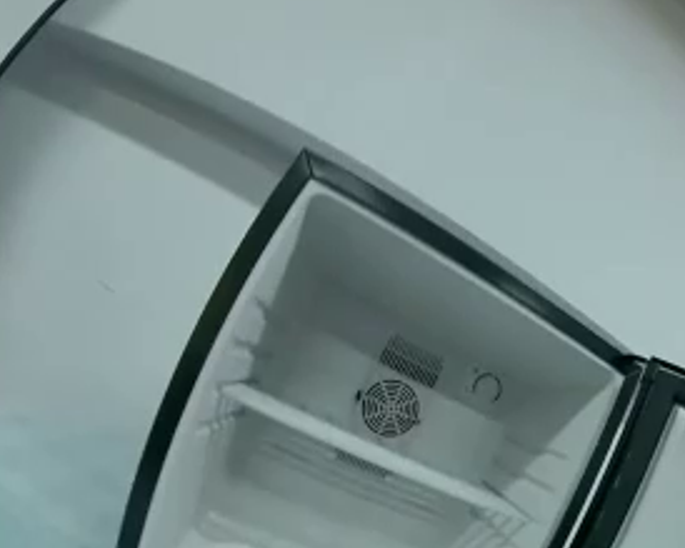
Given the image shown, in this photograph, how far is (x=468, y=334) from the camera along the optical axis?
1.466 ft

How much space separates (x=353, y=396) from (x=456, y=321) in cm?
17.8

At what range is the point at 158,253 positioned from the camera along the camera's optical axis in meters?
0.964

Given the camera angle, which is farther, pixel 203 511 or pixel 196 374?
pixel 203 511

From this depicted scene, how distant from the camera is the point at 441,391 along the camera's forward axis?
1.662 feet

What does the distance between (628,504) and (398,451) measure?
1.043 ft

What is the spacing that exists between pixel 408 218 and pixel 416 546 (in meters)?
0.450

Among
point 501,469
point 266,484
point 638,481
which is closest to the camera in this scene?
point 638,481

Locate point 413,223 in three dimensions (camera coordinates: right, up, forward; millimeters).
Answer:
(61, 46, 348)

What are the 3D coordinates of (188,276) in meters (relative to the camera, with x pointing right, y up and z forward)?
(-0.360, 0.005, 0.948)

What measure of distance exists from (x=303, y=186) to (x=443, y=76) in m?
0.772

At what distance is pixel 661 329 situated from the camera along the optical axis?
2.705 ft

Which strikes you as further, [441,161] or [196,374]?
[441,161]

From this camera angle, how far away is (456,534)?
0.437m

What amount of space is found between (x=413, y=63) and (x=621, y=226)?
691mm

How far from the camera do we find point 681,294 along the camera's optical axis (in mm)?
854

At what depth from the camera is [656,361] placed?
27.7 cm

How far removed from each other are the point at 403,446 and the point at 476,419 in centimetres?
11.6

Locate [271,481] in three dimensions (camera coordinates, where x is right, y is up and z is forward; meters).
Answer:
(-0.112, -0.269, 0.480)

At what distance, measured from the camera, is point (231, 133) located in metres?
1.040

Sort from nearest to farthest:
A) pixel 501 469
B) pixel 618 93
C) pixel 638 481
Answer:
pixel 638 481, pixel 501 469, pixel 618 93

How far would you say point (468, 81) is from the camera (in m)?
0.948
